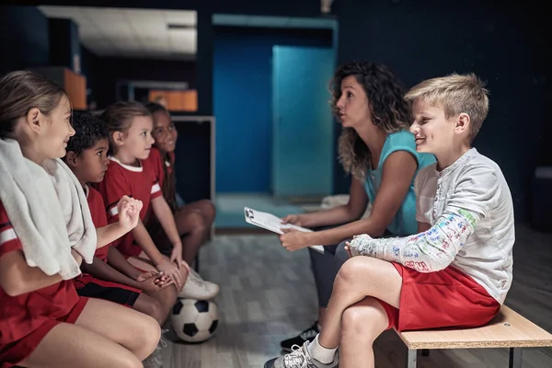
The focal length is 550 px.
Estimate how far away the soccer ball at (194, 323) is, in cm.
214.1
